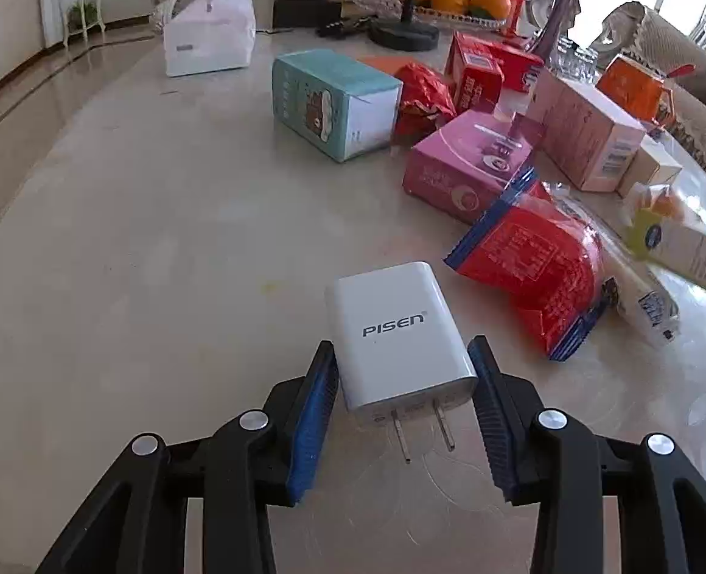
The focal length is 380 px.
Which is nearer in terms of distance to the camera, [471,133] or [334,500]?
[334,500]

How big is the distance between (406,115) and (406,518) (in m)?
0.23

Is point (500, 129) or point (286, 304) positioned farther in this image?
point (500, 129)

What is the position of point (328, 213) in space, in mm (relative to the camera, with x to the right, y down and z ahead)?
(-13, -39, 197)

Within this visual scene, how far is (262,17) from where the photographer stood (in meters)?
0.47

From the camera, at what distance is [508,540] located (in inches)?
3.93

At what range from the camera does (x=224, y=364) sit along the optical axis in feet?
0.46

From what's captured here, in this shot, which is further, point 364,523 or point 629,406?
point 629,406

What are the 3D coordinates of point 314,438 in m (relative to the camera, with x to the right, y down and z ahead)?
(-0.010, 0.036, 0.085)

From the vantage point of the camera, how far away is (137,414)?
0.395 feet

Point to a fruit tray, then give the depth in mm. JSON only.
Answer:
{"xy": [439, 13], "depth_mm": 443}

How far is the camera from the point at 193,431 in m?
0.12

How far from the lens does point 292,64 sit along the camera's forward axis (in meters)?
0.21

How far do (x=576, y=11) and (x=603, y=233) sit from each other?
1528 millimetres

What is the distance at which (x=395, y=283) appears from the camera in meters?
0.11

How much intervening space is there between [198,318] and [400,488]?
4.08 inches

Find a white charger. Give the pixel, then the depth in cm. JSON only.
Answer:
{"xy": [397, 332], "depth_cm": 10.3}

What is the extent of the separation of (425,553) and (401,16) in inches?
22.91

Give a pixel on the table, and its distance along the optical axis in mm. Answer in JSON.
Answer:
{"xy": [129, 232], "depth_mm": 177}

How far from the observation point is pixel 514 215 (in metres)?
0.16
